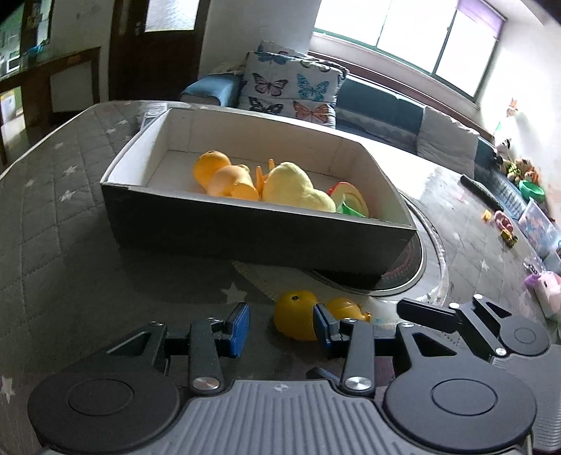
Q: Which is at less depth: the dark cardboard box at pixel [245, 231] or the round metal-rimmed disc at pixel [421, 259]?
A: The dark cardboard box
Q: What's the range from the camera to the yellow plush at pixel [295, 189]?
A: About 10 inches
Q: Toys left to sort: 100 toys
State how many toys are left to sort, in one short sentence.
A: There are 100 toys left to sort.
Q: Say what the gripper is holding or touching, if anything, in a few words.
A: A small yellow toy
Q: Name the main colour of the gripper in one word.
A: Black
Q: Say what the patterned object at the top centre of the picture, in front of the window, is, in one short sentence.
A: It is a cushion with a butterfly pattern.
